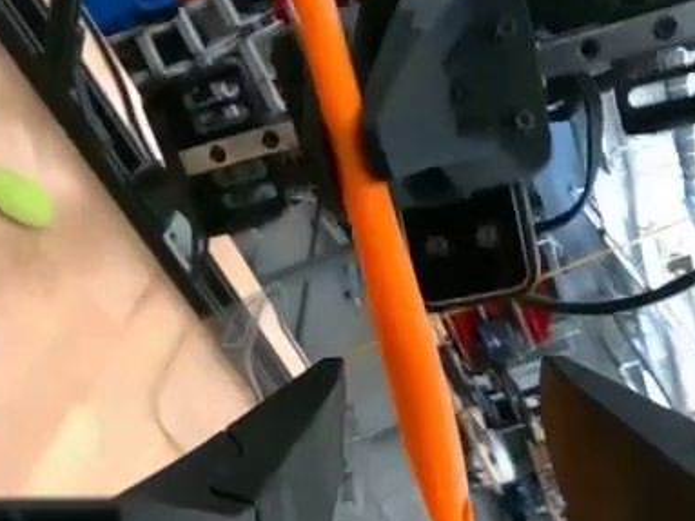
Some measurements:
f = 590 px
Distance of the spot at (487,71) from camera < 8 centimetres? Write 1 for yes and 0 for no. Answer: 0
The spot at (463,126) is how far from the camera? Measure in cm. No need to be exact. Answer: 15 centimetres
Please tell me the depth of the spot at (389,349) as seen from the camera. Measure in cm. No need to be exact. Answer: 11 centimetres
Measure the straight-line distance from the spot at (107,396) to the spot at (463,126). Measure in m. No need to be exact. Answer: 0.43 metres
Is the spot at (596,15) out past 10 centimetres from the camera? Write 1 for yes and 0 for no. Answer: 1
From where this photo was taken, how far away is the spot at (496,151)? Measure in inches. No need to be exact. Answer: 6 inches
